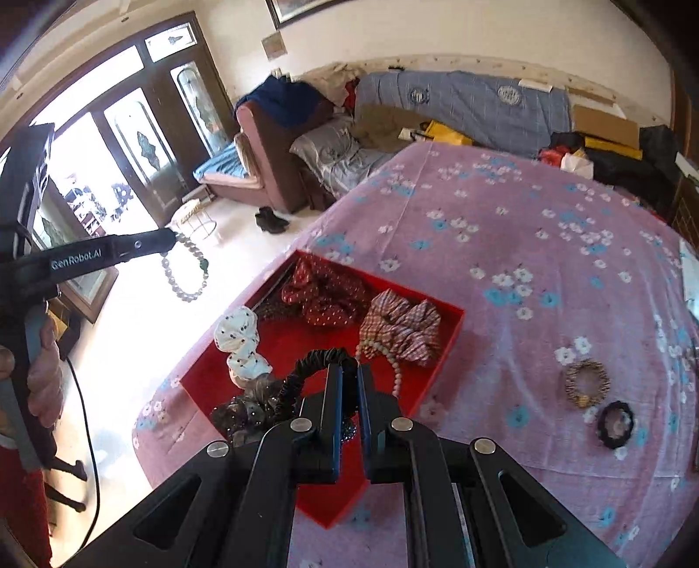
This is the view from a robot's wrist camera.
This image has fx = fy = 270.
1. Camera distance of the surface at [414, 223]? Give it in cm. Round it.
40 centimetres
2. depth from camera for the surface at [195, 478]
Give it in cm. Round it.
5 centimetres
3. When you look at this photo, can you tell me which of the two, the surface at [498, 165] or the surface at [254, 396], is positioned farther away from the camera that took it?
The surface at [498, 165]
4. Am I right that the surface at [511, 180] is closer to the camera than the surface at [195, 335], or not? Reply YES or NO.
YES
5. How far away does the surface at [262, 94] sit from the point where this was shot? Give it in cm. Round it.
122 centimetres
